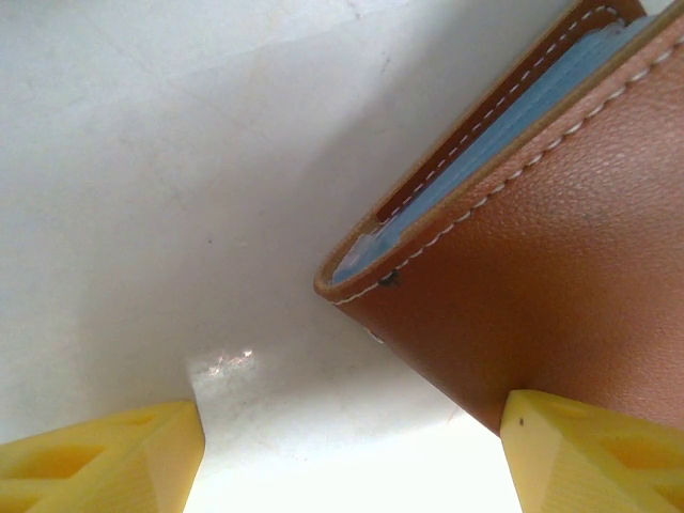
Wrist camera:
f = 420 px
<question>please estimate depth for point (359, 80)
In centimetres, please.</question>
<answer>7.2cm.</answer>
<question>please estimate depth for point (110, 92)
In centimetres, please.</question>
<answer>6.7cm.</answer>
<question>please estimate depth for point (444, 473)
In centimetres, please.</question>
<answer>10.7cm.</answer>
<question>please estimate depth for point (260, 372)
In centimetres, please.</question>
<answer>8.9cm.</answer>
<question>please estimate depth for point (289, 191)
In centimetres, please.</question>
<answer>7.7cm.</answer>
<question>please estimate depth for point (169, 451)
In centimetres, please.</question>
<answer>8.0cm.</answer>
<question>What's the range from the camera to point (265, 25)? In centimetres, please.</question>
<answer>6.7cm.</answer>
